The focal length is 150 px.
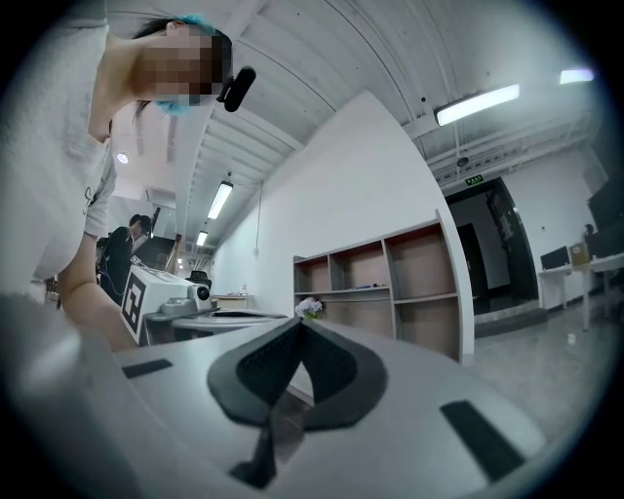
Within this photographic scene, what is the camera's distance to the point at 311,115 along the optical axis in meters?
1.330

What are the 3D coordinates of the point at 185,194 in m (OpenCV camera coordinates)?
(-2.251, -0.944, 2.069)

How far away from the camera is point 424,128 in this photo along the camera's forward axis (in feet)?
3.933

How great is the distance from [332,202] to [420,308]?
845 mm

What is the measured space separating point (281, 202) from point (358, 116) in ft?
3.785

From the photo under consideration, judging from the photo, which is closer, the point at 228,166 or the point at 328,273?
the point at 328,273

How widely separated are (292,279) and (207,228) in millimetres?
3528

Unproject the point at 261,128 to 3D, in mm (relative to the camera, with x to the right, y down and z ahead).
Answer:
(-562, -1335, 1337)

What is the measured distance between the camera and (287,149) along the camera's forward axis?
5.790ft

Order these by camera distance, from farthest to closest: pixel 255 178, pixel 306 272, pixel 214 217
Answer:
pixel 214 217 → pixel 255 178 → pixel 306 272

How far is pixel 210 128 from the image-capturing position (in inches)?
50.00

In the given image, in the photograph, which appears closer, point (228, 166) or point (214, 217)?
point (228, 166)

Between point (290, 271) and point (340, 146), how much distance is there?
1.150m

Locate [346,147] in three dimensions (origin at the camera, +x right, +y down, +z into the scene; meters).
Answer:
(0.279, -0.807, 1.043)

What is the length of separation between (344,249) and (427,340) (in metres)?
0.566

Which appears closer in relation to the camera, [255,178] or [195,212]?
[255,178]

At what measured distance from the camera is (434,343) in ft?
1.451

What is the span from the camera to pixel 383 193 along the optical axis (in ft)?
2.516

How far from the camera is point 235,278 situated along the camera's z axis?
225.6 centimetres

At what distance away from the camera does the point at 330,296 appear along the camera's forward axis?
2.827 feet

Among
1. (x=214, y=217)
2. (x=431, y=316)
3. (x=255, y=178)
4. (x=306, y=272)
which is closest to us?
(x=431, y=316)

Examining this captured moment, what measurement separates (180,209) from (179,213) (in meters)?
0.220

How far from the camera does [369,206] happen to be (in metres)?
0.822
